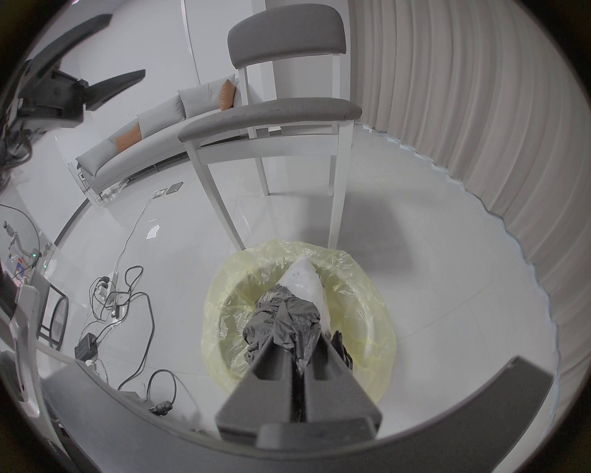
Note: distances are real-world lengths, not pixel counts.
Question: How far would I have to move to get from the spot at 230,186 to the spot at 181,316 in a straight line?
Answer: About 77.3 centimetres.

Question: The spot at 181,316 and the spot at 168,185: which is further from the camera?
Answer: It's the spot at 168,185.

Question: Along the viewing direction, how far away is the spot at 358,161?
Answer: Maybe 103.1 centimetres.

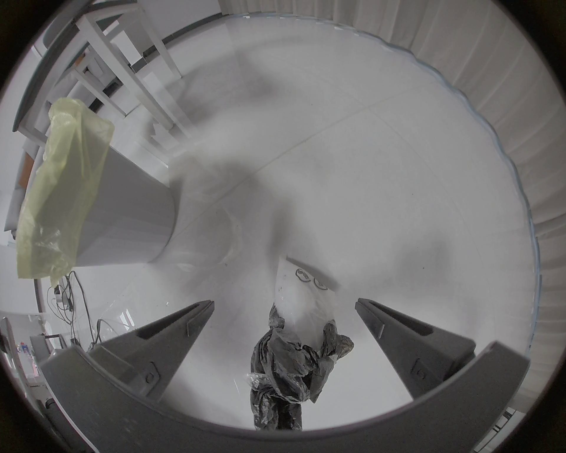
Question: How far would I have to move to get from the spot at 342,156 to the spot at 382,174 in a straight line?
Answer: About 7.9 centimetres.

Question: The spot at 256,93 and the spot at 382,174: which is further from the camera?
Answer: It's the spot at 256,93.

Question: Along the viewing direction, how far away is the spot at 214,157?
Answer: Maybe 27.4 centimetres.

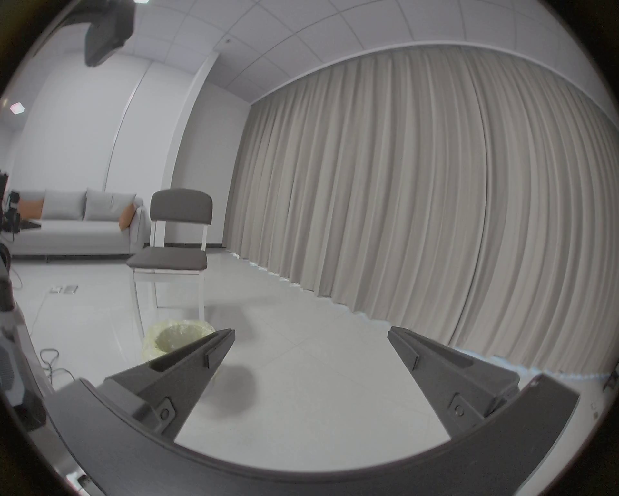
Question: How far would I have to move to get from the spot at 355,254 to the spot at 335,110 in a straight line?
Answer: About 148.8 centimetres.

Question: The spot at 355,254 and the spot at 420,249: which is further from the camera?
Answer: It's the spot at 355,254.

Question: Along the viewing direction, how far away is the spot at 251,377?
Answer: Maybe 60.4 centimetres.

